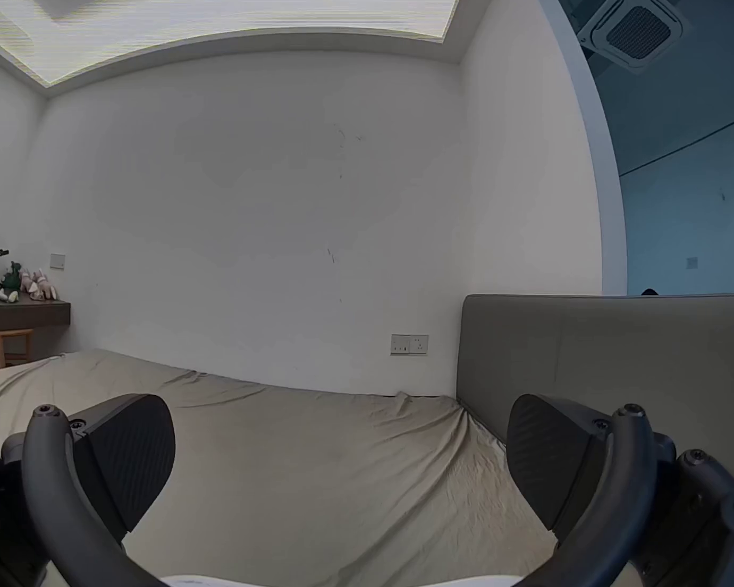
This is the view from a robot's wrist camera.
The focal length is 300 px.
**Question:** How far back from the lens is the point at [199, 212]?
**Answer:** approx. 1.33m

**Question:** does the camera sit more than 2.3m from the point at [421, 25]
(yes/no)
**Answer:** no

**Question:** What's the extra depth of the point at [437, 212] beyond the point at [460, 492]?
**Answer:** approx. 0.77m

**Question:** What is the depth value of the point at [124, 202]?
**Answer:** approx. 1.29m

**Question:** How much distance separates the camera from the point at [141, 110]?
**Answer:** approx. 1.27m

